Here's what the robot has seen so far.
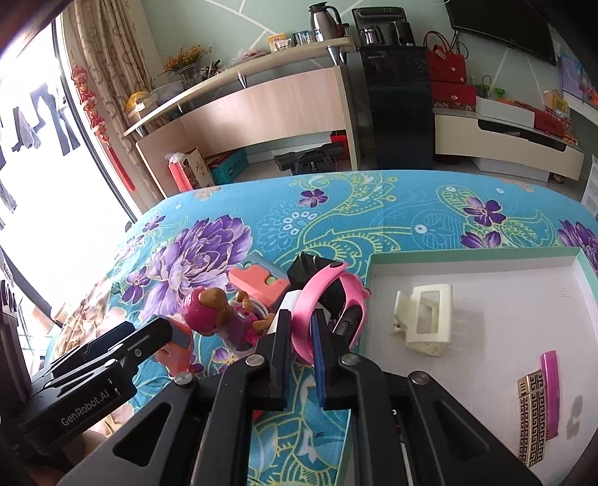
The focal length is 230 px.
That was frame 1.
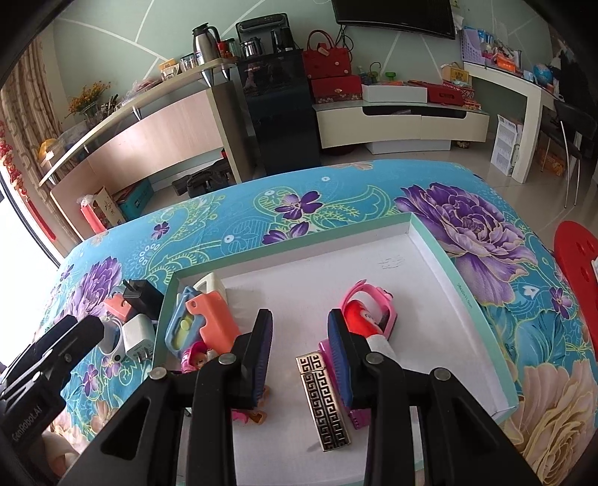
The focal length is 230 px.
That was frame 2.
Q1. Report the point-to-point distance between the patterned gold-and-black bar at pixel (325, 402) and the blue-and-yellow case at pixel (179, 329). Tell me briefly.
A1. About 141 millimetres, straight-line.

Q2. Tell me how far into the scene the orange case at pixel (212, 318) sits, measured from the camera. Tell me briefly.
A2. Estimated at 174 millimetres.

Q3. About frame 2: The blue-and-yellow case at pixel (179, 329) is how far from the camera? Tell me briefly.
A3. Depth: 184 millimetres.

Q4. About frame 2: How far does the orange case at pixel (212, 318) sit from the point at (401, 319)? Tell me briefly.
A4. About 165 millimetres apart.

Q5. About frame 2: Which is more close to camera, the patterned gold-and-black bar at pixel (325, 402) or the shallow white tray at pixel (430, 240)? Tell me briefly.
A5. Should be the patterned gold-and-black bar.

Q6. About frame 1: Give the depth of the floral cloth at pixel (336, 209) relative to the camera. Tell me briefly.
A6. 294 millimetres, roughly.

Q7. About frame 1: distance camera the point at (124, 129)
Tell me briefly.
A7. Roughly 987 millimetres from the viewpoint.

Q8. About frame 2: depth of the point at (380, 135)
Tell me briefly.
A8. I'd say 1143 millimetres.

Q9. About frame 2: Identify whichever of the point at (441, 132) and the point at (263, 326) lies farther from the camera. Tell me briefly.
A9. The point at (441, 132) is further.

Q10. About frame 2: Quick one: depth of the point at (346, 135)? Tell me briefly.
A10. I'd estimate 1141 millimetres.

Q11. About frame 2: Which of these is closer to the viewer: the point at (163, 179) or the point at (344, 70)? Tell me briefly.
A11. The point at (344, 70) is closest.

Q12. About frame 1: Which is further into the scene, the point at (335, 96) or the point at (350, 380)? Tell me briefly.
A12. I think the point at (335, 96).

